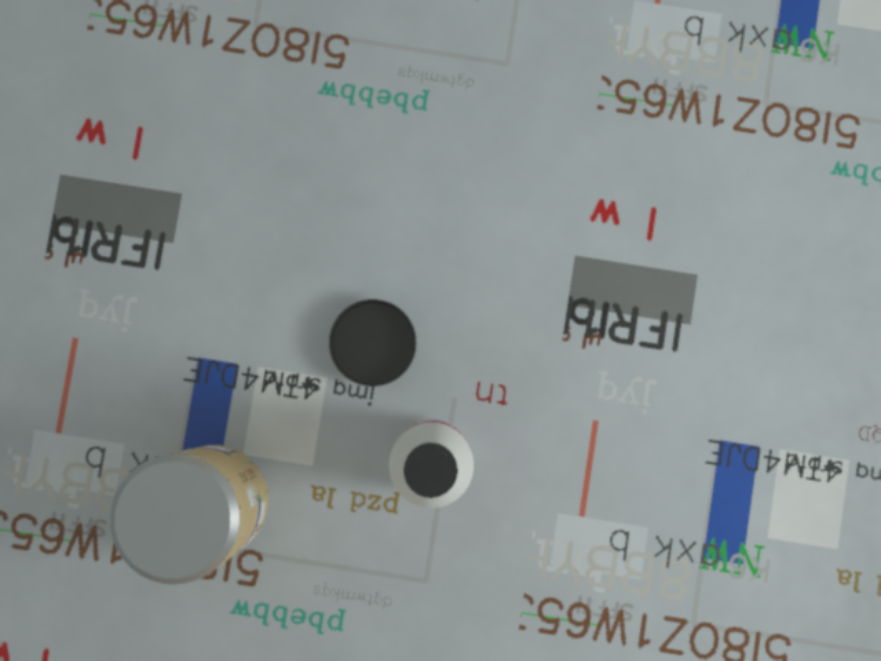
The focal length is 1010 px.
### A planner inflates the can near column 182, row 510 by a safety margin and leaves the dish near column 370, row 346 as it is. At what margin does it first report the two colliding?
Approx. 8.4 cm

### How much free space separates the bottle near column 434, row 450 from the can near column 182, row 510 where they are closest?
Approx. 8.8 cm

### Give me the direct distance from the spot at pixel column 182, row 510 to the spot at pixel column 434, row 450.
Approx. 15.0 cm

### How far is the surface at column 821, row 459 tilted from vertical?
Approx. 90°

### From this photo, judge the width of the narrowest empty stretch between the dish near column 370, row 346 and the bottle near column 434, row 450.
Approx. 3.2 cm

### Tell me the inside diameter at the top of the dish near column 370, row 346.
Approx. 5.6 cm

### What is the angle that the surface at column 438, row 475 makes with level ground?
Approx. 0°

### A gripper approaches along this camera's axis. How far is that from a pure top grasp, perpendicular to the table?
Approx. 4°

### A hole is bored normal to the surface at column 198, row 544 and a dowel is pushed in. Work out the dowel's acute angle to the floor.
Approx. 90°

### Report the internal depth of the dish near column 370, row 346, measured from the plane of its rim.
Approx. 1.0 cm

